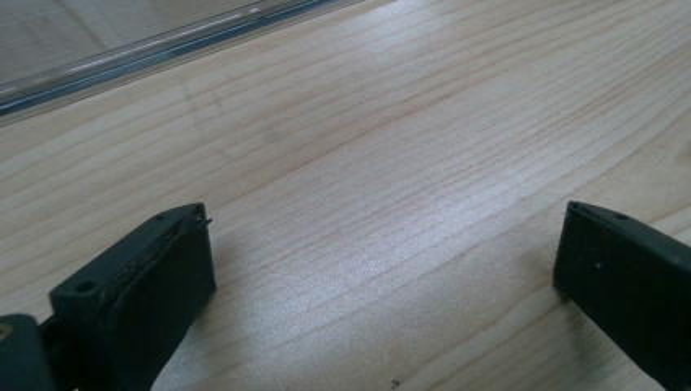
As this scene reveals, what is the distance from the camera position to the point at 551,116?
11.9 centimetres

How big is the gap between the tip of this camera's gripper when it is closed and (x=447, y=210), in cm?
2.2

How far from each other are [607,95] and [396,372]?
0.387 ft

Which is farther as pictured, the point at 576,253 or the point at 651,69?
the point at 651,69

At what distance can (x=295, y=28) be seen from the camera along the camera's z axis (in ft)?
0.459

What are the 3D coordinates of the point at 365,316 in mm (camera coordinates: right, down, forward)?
(6, 32, 91)

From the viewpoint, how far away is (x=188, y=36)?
13.6cm

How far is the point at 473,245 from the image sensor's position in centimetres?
10.0

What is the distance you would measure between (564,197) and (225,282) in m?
0.102

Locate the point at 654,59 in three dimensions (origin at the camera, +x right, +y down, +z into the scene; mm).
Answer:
(116, -50, 130)

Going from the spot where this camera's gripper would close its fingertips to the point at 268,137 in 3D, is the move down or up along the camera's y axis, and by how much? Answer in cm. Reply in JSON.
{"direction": "up", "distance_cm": 2.6}

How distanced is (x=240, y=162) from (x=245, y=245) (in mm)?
28

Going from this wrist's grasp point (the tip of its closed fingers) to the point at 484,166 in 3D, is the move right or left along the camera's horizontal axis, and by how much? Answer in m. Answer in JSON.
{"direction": "right", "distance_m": 0.034}

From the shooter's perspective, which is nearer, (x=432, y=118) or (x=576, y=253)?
(x=576, y=253)

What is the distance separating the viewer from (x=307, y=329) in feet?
0.296

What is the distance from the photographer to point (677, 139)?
0.114 m

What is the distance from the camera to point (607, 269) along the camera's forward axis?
72mm

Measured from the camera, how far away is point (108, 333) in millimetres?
53

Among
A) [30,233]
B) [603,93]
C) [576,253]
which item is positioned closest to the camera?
[576,253]

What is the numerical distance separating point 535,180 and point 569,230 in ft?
0.103

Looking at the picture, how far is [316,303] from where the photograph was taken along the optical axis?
9.3 centimetres

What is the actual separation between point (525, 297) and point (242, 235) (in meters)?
0.080

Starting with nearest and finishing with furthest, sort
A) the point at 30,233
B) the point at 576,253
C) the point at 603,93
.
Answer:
the point at 576,253 < the point at 30,233 < the point at 603,93

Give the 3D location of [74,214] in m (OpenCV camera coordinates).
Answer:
(-0.081, 0.006, 0.105)

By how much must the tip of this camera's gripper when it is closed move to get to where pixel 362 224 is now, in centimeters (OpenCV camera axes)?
(-0.5, 0.2, -0.9)

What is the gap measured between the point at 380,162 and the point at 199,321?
0.226ft

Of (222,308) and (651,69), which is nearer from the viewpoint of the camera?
(222,308)
